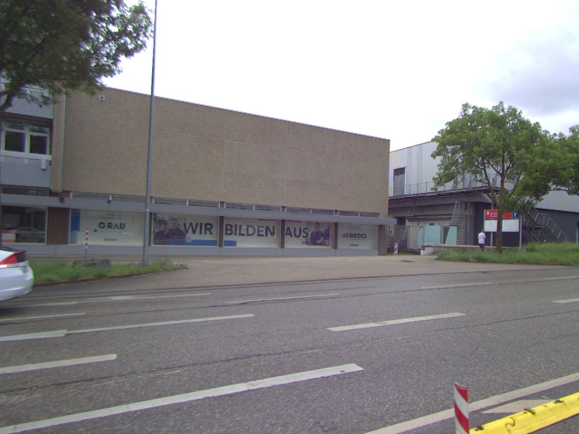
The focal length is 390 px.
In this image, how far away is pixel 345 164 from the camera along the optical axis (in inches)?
1324

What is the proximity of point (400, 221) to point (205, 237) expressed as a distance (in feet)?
90.3

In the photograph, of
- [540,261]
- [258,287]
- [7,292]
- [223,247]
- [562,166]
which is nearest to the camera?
[7,292]

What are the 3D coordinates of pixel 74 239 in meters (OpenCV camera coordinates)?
(-13.52, 1.36, 25.84)

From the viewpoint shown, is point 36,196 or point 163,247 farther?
point 163,247

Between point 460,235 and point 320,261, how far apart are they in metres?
23.8

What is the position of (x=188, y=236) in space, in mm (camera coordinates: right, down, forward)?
(-7181, 1375, 28842)

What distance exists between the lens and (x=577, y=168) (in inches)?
999

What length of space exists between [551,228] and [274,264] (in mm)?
39055

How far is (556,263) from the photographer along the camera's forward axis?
19290 millimetres

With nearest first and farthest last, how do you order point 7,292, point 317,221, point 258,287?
point 7,292
point 258,287
point 317,221

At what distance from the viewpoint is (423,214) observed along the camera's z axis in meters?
40.0

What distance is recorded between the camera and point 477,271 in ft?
48.8

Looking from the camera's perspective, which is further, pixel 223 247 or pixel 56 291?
pixel 223 247

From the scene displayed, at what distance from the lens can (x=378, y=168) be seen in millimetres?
35139

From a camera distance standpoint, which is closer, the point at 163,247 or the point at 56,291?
the point at 56,291

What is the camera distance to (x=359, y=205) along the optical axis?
3413cm

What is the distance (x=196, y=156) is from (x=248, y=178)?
4.04 meters

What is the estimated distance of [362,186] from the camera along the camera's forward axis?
34.3m

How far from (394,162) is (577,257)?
1137 inches

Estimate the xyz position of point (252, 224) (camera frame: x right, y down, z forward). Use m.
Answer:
(-2.84, 0.57, 30.80)

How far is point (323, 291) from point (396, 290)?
191cm

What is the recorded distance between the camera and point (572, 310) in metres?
7.00
